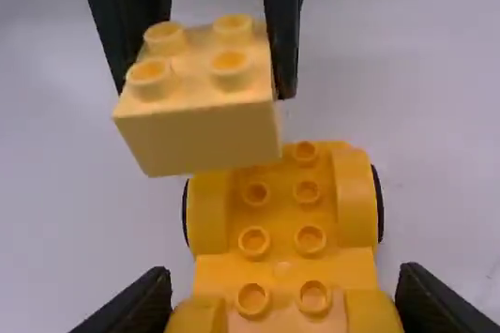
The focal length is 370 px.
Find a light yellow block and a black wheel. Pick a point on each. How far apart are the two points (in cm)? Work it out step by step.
Light yellow block: pixel (194, 111), depth ≈ 7.2 cm
Black wheel: pixel (184, 208), depth ≈ 11.2 cm
Offset across the image ≈ 2.8 cm
Depth offset = 11.2 - 7.2 = 4.0 cm
Straight-line distance = √(offset across the image² + depth offset²) = √(2.8² + 4.0²) = 4.9 cm
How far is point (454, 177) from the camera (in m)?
0.141
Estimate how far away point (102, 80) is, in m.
0.204
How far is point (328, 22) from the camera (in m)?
0.218
